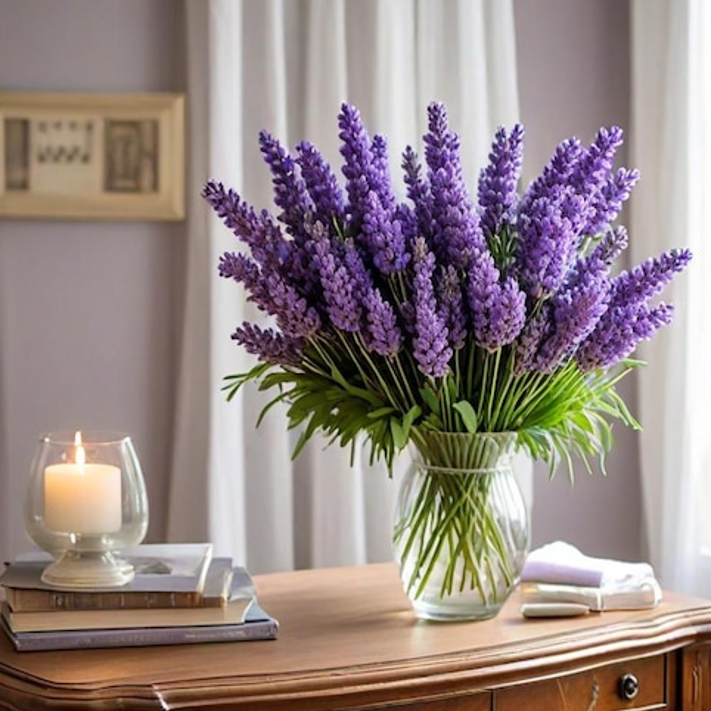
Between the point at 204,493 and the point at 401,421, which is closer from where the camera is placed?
the point at 401,421

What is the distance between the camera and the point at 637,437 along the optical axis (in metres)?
3.35

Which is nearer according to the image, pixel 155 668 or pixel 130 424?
pixel 155 668

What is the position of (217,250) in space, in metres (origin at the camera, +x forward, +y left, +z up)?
(3.06, 0.30, 0.23)

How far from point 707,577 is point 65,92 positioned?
1.76 m

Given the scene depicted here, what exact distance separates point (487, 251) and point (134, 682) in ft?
2.37

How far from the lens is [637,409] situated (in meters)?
3.30

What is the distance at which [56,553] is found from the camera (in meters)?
1.85

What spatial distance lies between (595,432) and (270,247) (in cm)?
57

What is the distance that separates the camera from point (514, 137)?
6.23 ft

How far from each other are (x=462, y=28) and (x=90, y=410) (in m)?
1.20

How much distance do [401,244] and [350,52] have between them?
1379 millimetres

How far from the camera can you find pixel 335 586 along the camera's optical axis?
224 centimetres

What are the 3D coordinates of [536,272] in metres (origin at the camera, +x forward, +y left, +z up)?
(1.86, -0.24, 0.11)

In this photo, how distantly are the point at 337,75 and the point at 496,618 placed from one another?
4.85 ft

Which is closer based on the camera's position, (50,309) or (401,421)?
(401,421)

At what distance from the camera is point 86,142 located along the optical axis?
3085 millimetres

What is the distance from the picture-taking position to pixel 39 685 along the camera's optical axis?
1638mm

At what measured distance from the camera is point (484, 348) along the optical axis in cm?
189

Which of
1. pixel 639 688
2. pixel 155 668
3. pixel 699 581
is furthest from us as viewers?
pixel 699 581

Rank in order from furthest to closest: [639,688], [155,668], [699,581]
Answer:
1. [699,581]
2. [639,688]
3. [155,668]

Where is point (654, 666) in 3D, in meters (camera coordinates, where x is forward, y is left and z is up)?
(2.09, -0.45, -0.46)

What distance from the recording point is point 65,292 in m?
3.11
